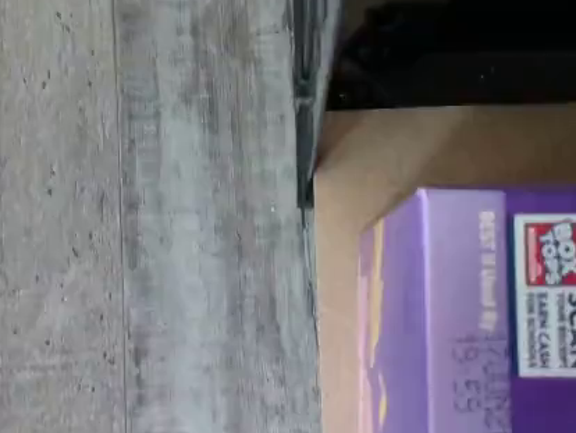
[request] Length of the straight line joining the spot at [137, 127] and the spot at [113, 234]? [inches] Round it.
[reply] 2 inches
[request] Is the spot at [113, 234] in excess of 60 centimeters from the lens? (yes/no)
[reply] no
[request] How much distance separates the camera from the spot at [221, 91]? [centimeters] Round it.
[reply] 41 centimeters
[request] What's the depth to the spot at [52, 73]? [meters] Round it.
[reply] 0.41 meters
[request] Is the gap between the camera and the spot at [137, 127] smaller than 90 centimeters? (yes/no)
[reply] yes
